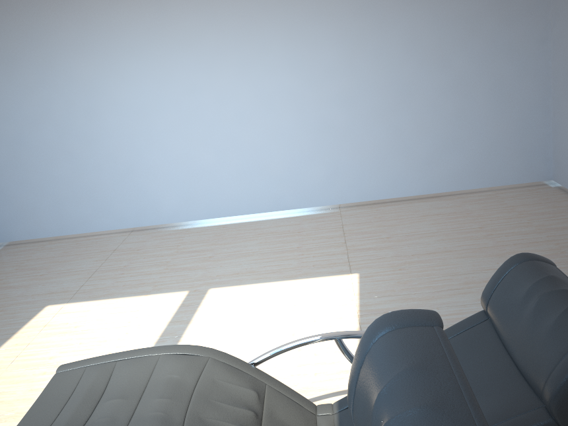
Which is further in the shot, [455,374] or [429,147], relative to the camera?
[429,147]

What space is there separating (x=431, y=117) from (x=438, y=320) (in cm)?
524

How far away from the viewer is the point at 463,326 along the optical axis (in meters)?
2.32

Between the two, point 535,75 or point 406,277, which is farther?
point 535,75

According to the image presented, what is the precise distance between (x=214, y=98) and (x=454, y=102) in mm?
2535

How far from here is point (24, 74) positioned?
6.25 m

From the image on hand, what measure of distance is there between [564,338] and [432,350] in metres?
0.82

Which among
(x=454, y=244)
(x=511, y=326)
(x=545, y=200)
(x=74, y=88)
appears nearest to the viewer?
(x=511, y=326)

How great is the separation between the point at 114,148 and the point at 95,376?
4508mm

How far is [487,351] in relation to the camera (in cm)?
214

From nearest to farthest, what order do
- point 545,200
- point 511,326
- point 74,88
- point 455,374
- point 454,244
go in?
point 455,374
point 511,326
point 454,244
point 545,200
point 74,88

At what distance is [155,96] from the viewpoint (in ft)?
20.5

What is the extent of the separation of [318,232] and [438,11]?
255 cm

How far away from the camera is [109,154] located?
647cm

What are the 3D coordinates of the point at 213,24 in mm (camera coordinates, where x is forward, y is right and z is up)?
(6020, -728, 1954)

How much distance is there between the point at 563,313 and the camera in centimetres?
182

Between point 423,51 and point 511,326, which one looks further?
point 423,51

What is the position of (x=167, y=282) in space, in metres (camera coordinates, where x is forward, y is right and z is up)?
(5.06, -1.01, -0.60)

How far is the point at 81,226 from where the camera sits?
6727mm

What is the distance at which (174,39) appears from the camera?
6.08 meters

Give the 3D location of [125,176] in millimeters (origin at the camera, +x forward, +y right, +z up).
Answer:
(6531, -1777, 407)

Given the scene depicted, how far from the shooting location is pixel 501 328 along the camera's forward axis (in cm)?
214

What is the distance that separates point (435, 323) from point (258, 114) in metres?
5.21
